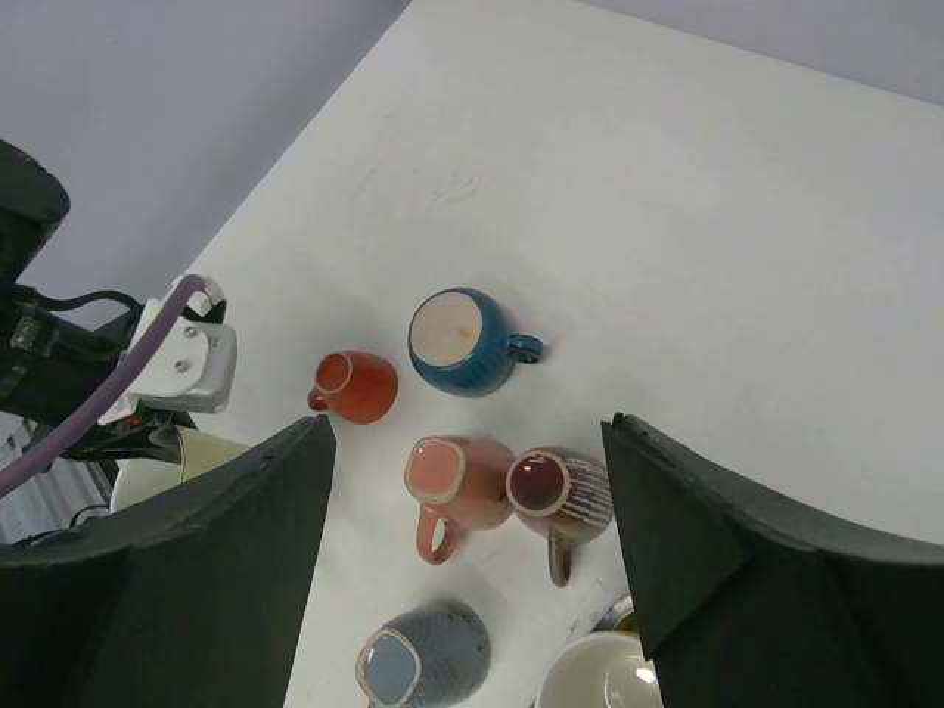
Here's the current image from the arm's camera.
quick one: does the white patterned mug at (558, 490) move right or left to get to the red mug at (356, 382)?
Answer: left
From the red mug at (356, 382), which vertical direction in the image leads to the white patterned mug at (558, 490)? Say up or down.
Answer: down
